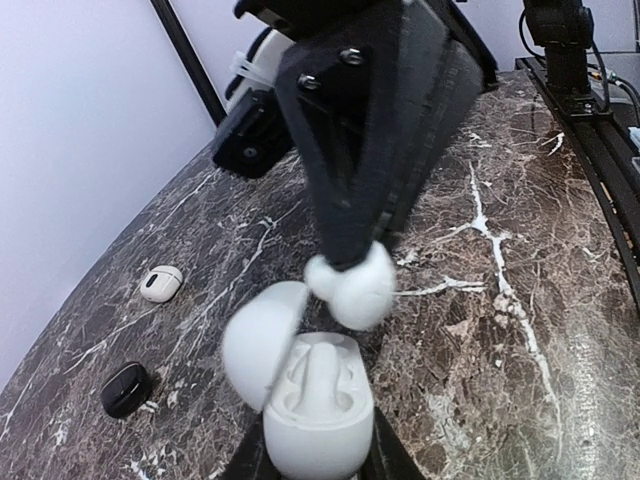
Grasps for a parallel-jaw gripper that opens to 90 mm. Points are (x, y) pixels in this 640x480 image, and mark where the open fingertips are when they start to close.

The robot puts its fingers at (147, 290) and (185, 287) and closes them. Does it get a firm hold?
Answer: Yes

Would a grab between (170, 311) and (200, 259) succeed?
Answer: No

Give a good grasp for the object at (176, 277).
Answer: [[147, 317], [180, 263]]

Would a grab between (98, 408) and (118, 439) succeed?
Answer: No

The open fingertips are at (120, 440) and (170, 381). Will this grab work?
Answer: No

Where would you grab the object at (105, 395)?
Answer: [[118, 433], [142, 358]]

